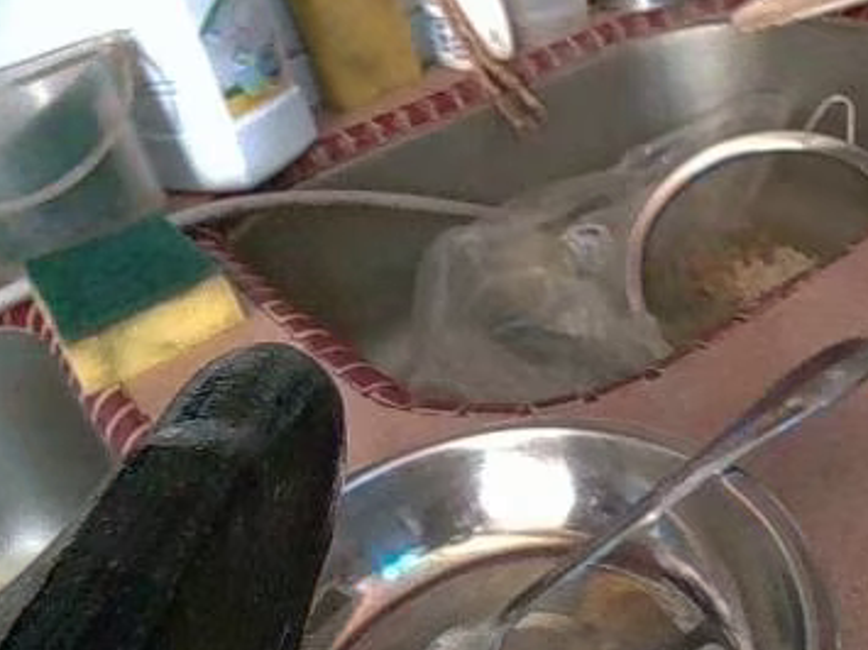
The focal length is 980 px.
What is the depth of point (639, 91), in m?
0.674
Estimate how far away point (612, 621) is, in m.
0.232
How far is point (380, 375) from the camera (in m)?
0.355
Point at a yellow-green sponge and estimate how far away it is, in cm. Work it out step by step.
Pixel: (130, 296)
Endpoints: (57, 331), (209, 258)
Span in pixels = √((209 − 57)² + (331 − 258)²) = 169 px
True span ≈ 6.3 cm
Depth = focal length × true span / span in pixels = 980 × 6.3 / 169 = 36.5 cm
